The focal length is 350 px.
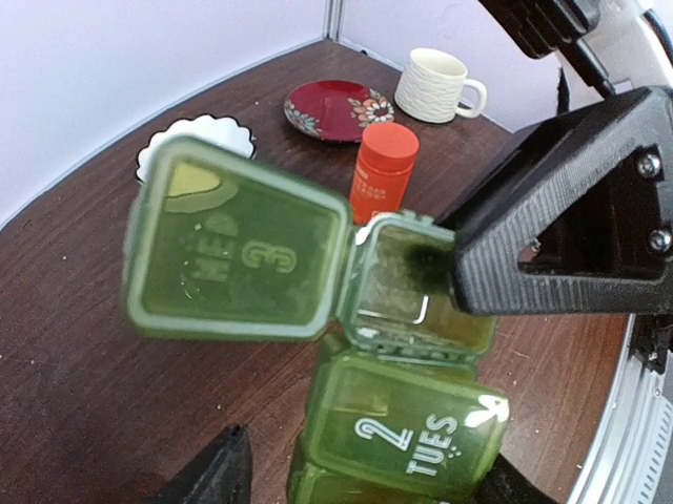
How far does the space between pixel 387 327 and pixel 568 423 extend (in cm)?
33.8

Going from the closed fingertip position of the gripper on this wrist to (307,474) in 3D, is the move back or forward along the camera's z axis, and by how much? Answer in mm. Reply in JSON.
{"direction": "back", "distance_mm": 23}

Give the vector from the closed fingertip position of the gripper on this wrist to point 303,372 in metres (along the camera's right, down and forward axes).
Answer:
(-0.038, 0.041, 0.199)

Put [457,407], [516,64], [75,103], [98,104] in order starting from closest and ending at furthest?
[457,407] < [75,103] < [98,104] < [516,64]

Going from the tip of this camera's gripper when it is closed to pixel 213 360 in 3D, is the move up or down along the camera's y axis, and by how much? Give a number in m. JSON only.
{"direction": "down", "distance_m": 0.033}

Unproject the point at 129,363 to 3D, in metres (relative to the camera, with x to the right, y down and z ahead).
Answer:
(-0.196, 0.092, 0.272)

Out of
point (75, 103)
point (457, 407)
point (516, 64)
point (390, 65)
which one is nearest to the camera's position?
point (457, 407)

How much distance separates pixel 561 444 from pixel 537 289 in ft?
1.027

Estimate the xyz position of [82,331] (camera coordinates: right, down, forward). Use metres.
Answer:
(-0.259, 0.068, 0.278)

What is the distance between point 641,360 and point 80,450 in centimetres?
61.7

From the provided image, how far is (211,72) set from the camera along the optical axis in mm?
511

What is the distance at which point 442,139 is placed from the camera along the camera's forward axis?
0.485 m

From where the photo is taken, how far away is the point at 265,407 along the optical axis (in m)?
0.272

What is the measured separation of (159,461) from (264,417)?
101mm

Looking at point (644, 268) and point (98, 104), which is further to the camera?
point (98, 104)

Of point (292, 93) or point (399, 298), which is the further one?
point (292, 93)

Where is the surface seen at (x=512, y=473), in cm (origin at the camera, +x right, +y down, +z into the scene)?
(3.8, 4.7, 6.4)

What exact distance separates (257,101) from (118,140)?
0.217 m

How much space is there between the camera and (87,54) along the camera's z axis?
32.3 cm

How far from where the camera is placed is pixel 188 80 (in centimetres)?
48.6

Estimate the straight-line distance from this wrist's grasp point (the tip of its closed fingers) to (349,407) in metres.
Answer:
0.035

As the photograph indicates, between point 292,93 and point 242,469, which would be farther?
point 292,93

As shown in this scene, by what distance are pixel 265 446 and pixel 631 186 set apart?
0.940 ft

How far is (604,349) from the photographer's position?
0.334 metres

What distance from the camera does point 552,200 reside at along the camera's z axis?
70 millimetres

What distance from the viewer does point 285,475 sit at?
24.5 centimetres

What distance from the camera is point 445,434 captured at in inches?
2.61
